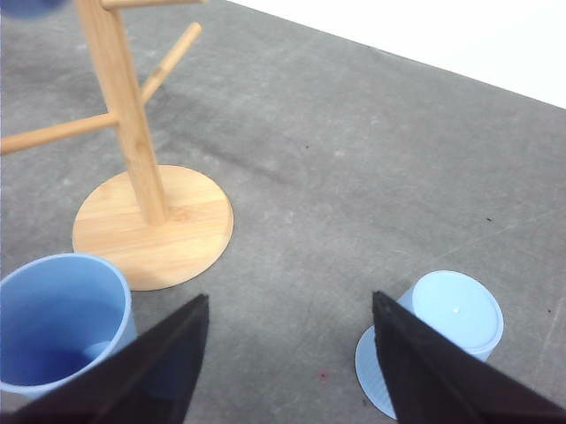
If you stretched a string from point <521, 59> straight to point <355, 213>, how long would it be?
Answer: 0.384 m
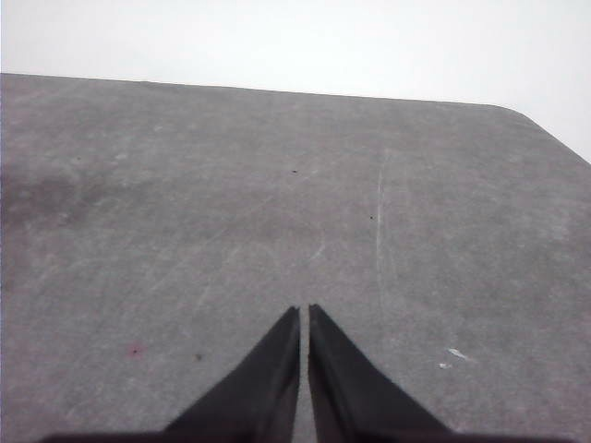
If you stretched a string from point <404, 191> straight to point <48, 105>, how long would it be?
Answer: 0.481 m
